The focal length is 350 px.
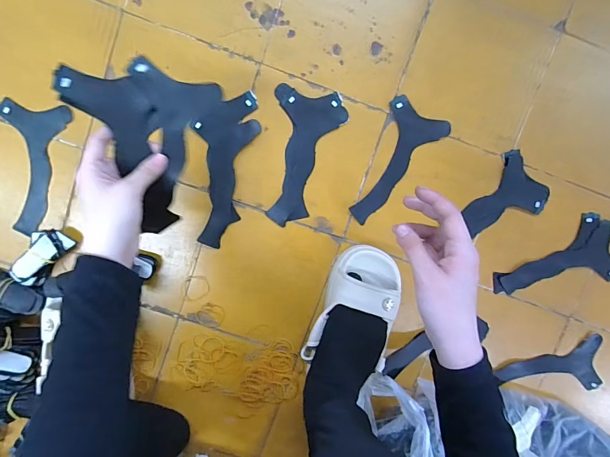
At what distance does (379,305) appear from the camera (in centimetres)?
48.7

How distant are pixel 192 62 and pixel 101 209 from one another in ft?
0.90

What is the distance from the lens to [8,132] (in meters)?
0.49

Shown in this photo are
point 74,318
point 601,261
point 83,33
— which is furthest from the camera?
point 601,261

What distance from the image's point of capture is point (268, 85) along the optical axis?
1.650 ft

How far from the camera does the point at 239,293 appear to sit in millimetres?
544

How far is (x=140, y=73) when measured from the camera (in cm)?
35.8

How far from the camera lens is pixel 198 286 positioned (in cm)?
54.0

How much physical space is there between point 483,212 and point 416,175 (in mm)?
124

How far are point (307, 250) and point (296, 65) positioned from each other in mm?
273

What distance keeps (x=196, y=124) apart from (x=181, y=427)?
18.38 inches

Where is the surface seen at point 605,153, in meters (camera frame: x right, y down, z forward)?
(0.468, -0.116, 0.543)

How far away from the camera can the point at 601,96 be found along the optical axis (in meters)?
0.53

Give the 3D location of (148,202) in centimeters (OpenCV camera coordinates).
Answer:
(-18.4, -3.1, 40.9)

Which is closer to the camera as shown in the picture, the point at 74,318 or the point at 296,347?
the point at 74,318

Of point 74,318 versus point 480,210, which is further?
point 480,210

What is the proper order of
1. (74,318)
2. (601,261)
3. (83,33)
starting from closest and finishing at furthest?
(74,318) → (83,33) → (601,261)

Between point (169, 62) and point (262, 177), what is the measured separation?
0.674 ft

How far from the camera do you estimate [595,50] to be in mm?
524

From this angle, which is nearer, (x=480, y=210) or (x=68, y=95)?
(x=68, y=95)

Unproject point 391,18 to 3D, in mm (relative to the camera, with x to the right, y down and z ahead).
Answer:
(124, -302, 499)

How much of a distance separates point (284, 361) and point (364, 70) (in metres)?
0.46

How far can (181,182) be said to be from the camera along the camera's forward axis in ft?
1.69
